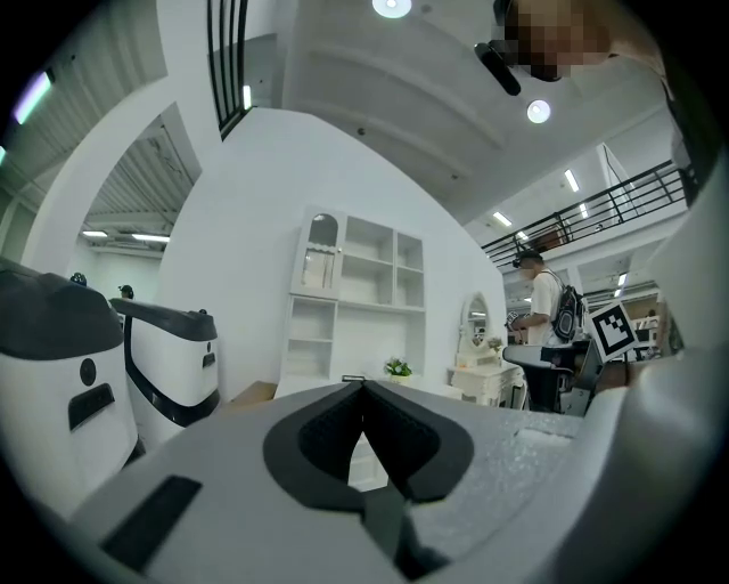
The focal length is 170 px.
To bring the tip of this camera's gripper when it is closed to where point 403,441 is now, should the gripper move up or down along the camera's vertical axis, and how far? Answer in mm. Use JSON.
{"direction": "down", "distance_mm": 18}

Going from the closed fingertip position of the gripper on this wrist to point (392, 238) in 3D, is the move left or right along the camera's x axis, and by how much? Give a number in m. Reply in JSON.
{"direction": "right", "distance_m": 0.227}

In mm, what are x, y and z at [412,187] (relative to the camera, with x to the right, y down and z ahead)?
(638, -1356, 1964)

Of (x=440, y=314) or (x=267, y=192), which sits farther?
(x=440, y=314)

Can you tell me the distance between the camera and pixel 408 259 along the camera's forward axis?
158.5cm

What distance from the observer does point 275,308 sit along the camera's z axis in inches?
45.43

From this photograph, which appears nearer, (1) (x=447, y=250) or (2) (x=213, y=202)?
(2) (x=213, y=202)

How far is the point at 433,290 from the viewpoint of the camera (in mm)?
1706

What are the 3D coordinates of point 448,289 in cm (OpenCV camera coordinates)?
(94.4, -4.3, 179.6)

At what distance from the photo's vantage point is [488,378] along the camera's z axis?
1.214 m

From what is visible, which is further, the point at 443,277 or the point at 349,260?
the point at 443,277

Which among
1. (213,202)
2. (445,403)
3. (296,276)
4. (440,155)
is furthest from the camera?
(440,155)

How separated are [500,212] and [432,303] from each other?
4822 millimetres

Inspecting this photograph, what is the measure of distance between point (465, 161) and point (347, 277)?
211.40 inches

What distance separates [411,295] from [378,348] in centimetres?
53.4

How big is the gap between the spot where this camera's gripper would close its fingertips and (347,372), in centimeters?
125.8

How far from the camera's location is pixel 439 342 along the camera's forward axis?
160.7 cm

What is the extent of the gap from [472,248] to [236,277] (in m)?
2.766

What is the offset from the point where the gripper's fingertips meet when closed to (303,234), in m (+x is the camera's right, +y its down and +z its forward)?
(-0.399, -0.438, 0.951)

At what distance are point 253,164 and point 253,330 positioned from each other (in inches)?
61.34

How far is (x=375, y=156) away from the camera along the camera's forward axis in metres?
1.855

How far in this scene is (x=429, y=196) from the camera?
80.97 inches

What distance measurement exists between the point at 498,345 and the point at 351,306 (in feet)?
5.822

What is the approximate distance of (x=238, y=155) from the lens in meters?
1.237

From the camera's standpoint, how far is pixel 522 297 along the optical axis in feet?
14.626

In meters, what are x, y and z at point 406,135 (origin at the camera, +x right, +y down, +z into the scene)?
(1.102, -4.067, 3.437)

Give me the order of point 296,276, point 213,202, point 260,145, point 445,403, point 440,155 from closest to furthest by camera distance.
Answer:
point 445,403 → point 296,276 → point 213,202 → point 260,145 → point 440,155
